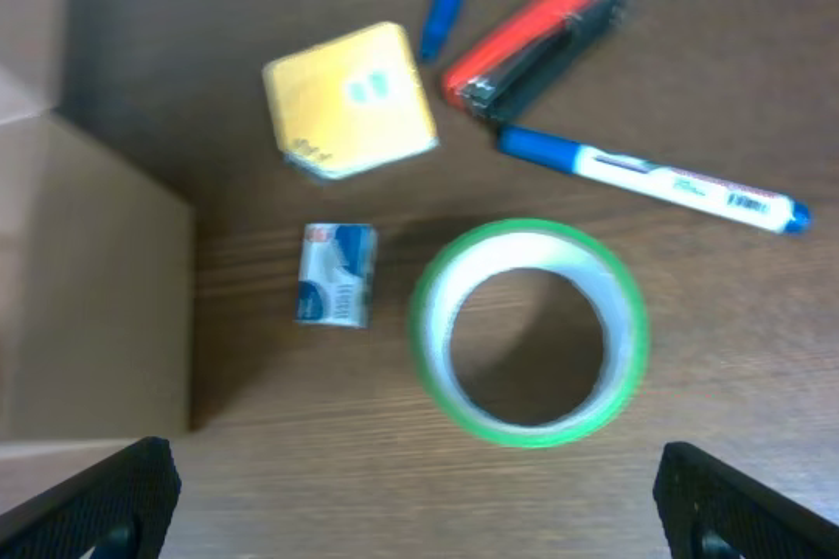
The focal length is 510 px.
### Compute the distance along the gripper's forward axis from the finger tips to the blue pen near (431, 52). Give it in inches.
9.6 in or so.

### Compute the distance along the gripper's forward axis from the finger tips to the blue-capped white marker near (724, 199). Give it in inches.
5.9 in or so.

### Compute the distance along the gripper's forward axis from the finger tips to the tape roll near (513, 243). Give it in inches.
5.1 in or so.

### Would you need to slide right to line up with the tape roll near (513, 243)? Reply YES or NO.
YES

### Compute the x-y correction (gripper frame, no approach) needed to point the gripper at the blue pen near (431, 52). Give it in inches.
Move 0.2 in right and 2.7 in up.

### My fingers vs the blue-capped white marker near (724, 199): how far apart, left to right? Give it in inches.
Probably 5.4 in right.

